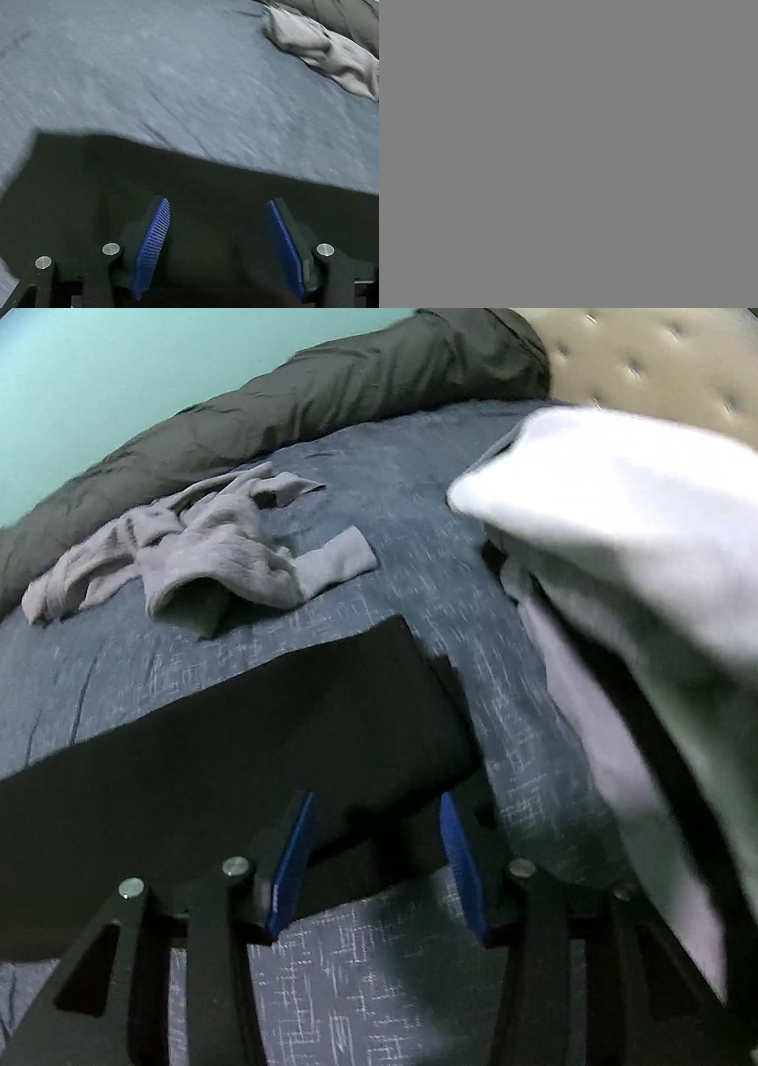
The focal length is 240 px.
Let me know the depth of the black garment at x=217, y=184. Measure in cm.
22.5 cm
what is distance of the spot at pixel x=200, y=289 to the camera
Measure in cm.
15.4 cm
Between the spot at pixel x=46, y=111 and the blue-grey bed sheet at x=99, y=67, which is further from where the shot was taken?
the blue-grey bed sheet at x=99, y=67
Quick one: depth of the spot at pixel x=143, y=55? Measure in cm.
38.3 cm
